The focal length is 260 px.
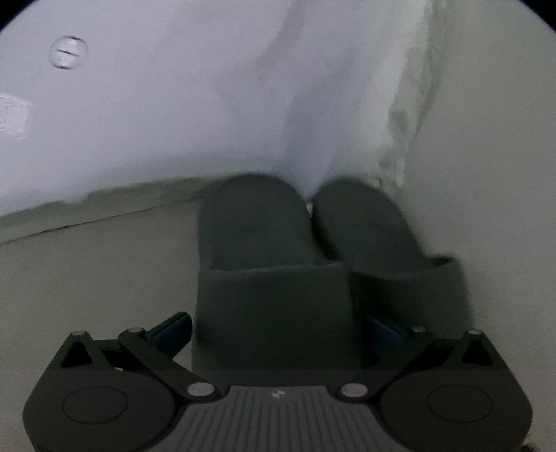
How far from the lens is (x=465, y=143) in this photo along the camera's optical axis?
0.176 metres

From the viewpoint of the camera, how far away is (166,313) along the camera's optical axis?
0.182 metres

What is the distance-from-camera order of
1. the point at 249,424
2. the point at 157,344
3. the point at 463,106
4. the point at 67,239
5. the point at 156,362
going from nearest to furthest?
1. the point at 249,424
2. the point at 156,362
3. the point at 157,344
4. the point at 463,106
5. the point at 67,239

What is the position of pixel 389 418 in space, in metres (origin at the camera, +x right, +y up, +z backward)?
(0.023, -0.036, -0.045)

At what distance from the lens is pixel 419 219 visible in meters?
0.250

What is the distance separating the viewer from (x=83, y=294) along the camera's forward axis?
176 millimetres

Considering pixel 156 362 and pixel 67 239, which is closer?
pixel 156 362

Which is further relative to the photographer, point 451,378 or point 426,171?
point 426,171

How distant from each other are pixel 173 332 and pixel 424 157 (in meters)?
0.237

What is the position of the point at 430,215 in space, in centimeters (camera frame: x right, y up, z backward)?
(15.6, 3.7, -24.3)

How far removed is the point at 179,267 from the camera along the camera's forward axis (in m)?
0.207

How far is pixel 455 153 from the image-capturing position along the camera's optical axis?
0.186 metres

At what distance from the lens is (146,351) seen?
0.071m

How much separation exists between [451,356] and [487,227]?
0.662 ft

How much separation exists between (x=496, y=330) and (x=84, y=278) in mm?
397

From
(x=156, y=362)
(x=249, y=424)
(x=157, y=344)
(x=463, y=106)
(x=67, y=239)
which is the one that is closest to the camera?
(x=249, y=424)

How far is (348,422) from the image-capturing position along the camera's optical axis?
0.045m

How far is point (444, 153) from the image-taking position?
18.8cm

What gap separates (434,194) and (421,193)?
14mm

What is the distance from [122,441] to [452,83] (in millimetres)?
260

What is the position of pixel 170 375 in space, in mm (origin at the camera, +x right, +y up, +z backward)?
(-31, -34, -60)

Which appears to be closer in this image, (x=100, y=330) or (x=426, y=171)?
(x=100, y=330)

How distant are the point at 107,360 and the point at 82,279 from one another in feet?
0.572
